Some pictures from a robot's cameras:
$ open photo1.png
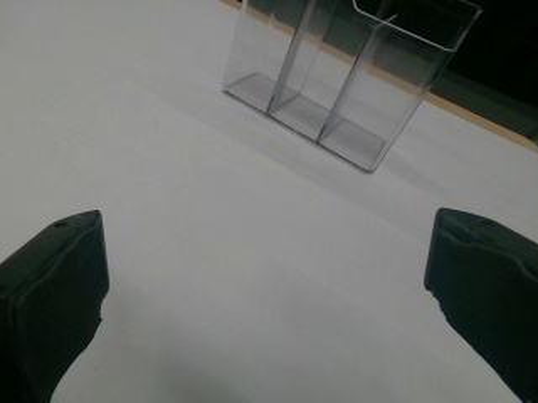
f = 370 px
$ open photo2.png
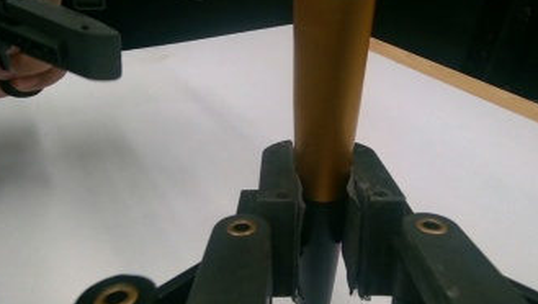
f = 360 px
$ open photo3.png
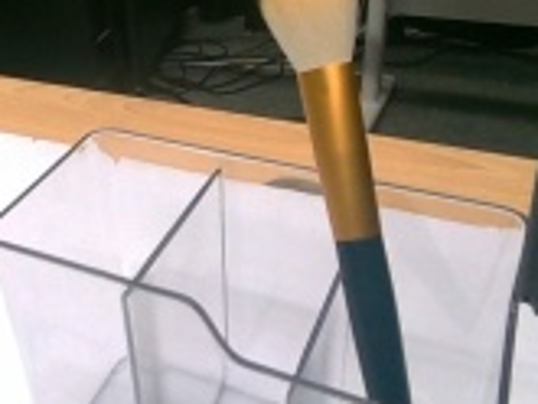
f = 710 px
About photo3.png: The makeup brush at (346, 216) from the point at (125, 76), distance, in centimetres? I get 159.8 cm.
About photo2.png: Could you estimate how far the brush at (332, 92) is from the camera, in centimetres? Depth: 7.1 cm.
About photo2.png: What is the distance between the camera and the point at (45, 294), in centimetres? Somewhere near 18.7 cm.
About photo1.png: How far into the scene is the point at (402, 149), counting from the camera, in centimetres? It's 29.5 cm away.
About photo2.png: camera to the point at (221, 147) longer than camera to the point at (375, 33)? No.
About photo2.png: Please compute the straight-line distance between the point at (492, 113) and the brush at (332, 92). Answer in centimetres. I get 36.7 cm.
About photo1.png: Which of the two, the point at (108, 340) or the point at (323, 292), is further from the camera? Probably the point at (323, 292).
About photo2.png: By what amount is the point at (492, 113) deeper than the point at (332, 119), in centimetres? It's 28.7 cm farther away.
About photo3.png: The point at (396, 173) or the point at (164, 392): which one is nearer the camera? The point at (164, 392) is in front.
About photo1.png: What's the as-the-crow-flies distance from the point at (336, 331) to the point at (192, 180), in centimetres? I'd say 10.3 cm.
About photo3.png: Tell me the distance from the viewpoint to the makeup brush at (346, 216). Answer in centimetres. Roughly 18.8 cm from the viewpoint.
